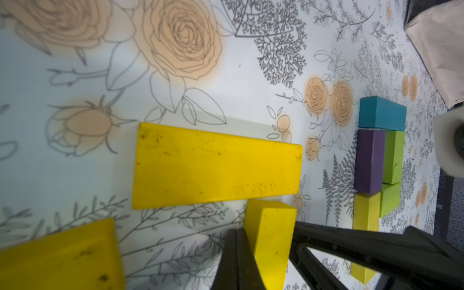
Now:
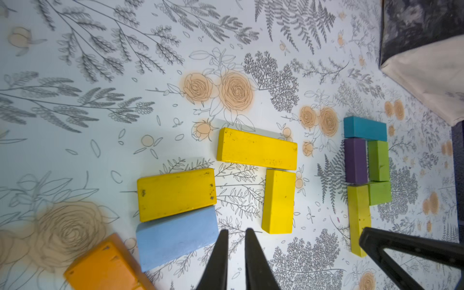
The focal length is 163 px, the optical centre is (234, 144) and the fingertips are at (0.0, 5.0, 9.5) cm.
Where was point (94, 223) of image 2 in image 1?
out of view
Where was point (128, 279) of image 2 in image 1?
out of view
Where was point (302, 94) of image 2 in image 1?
[311, 56]
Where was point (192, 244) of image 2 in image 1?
out of view
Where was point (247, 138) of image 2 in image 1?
[204, 145]
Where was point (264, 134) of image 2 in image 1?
[242, 134]
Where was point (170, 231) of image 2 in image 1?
out of view
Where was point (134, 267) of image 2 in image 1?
out of view
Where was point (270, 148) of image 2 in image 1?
[255, 163]
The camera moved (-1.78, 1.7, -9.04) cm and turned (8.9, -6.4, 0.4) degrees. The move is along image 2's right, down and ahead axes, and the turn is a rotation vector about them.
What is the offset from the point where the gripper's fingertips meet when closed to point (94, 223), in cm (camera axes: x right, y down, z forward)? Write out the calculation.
Match in image 1: out of view, so can't triangulate
Depth ≈ 11.9 cm
Right of the camera ≈ -10.2 cm
Down from the camera ≈ 5.5 cm
Offset = (right, down, depth) − fingertips = (-10.2, 5.5, 11.9) − (0.0, 5.0, 9.5) = (-10.2, 0.5, 2.4) cm
Is that point where the fingertips would close? no
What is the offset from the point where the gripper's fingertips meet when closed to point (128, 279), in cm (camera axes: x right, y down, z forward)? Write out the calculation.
Match in image 1: out of view, so can't triangulate
Depth ≈ 11.6 cm
Right of the camera ≈ -7.5 cm
Down from the camera ≈ 9.0 cm
Offset = (right, down, depth) − fingertips = (-7.5, 9.0, 11.6) − (0.0, 5.0, 9.5) = (-7.5, 4.0, 2.1) cm
Is that point where the fingertips would close? no
